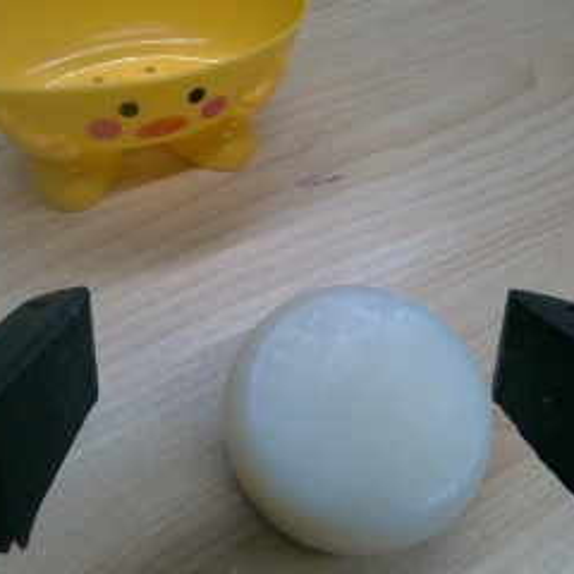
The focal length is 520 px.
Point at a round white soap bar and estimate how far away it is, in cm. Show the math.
Position in the image: (359, 417)
Edges: (223, 420), (491, 420)
Span in the image = 491 - 223 = 268 px
True span ≈ 6.4 cm
Depth = focal length × true span / span in the image = 520 × 6.4 / 268 = 12.4 cm
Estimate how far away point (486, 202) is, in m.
0.209
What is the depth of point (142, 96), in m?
0.148
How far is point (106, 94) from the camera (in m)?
0.144
